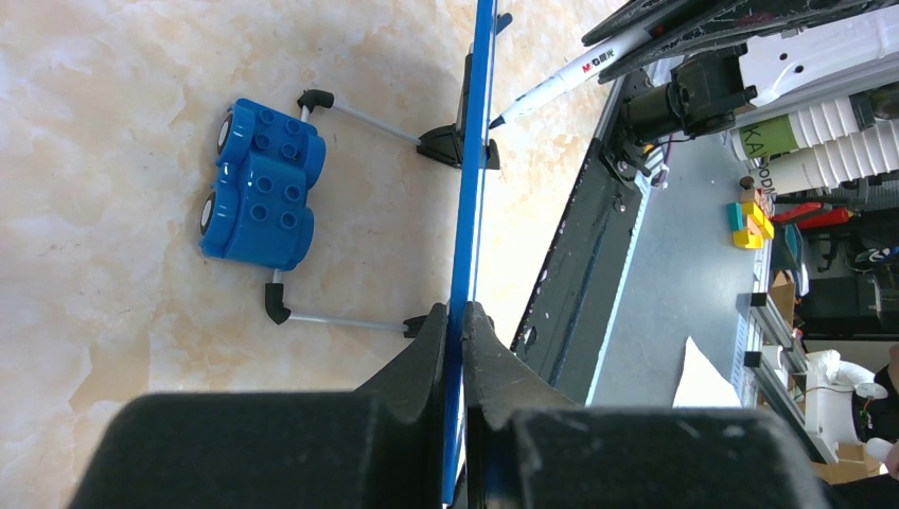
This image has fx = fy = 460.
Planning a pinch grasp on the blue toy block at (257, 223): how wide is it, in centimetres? 4.8cm
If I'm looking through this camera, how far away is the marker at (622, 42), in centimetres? 18.7cm
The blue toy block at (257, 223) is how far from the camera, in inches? 9.5in
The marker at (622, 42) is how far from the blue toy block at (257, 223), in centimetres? 19.5cm
